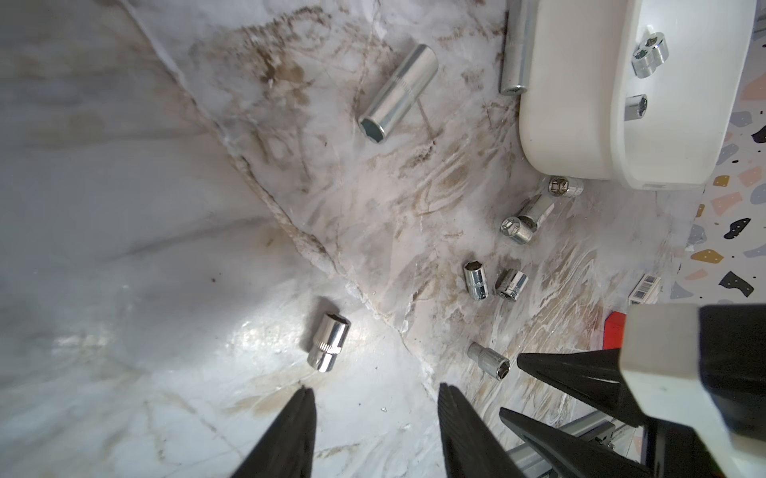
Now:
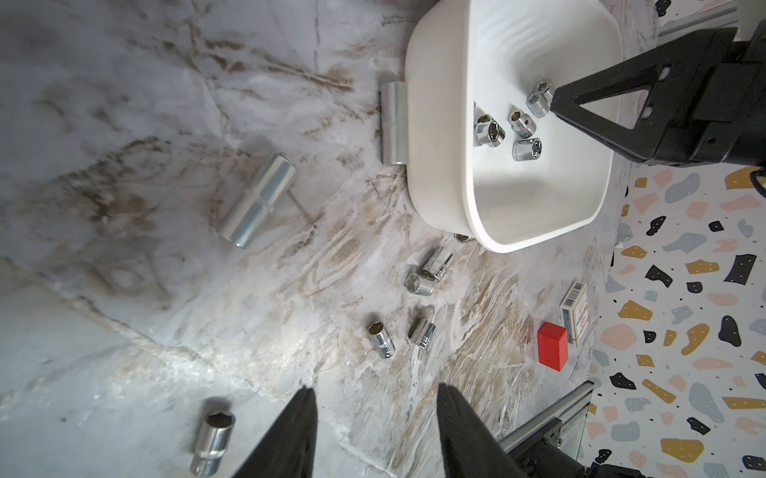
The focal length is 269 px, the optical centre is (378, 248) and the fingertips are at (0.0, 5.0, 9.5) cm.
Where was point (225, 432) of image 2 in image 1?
[344, 329]
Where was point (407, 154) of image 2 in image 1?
[528, 80]
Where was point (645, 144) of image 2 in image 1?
out of view
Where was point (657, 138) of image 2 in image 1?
out of view
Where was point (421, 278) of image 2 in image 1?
[519, 222]
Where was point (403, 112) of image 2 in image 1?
[532, 32]
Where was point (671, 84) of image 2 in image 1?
out of view
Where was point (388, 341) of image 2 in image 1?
[483, 282]
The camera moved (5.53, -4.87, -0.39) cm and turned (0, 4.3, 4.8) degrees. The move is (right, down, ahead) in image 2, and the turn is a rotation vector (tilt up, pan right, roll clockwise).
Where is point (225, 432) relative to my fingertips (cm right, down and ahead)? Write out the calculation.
Match in image 1: (344, 329)
Lens distortion: small
Without the rotation = (344, 329) rotated by (0, -4.3, -4.8) degrees = (330, 333)
Shift in x = 330 - 225 = 105 px
Pixels from centre = 330 - 378 = -48 px
Depth = (focal length * move right - pixels from centre * move ahead) / shift = (269 * 5.53 - (-48) * (-0.39)) / 105 = (1487.57 - 18.72) / 105 = 1468.85 / 105 = 14.0 cm
Right of the camera ~ -8.0 cm
Down from the camera ~ 9.0 cm
From the fingertips = (right, down, depth) - fingertips = (-8.0, 9.0, 14.0) - (0.0, 5.0, 9.5) = (-8.0, 4.0, 4.5) cm
Between the fingers? no
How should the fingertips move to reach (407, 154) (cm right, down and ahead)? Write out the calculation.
Match in image 1: (528, 80)
Lens distortion: small
Without the rotation = (528, 80) rotated by (0, -4.3, -4.8) degrees = (489, 75)
Shift in x = 489 - 407 = 82 px
Pixels from centre = 489 - 378 = 111 px
Depth = (focal length * move right - pixels from centre * move ahead) / shift = (269 * 5.53 - 111 * (-0.39)) / 82 = (1487.57 - (-43.29)) / 82 = 1530.86 / 82 = 18.7 cm
Right of the camera ~ 2.0 cm
Down from the camera ~ -6.1 cm
From the fingertips = (right, down, depth) - fingertips = (2.0, -6.1, 18.7) - (0.0, 5.0, 9.5) = (2.0, -11.1, 9.2) cm
Between the fingers? no
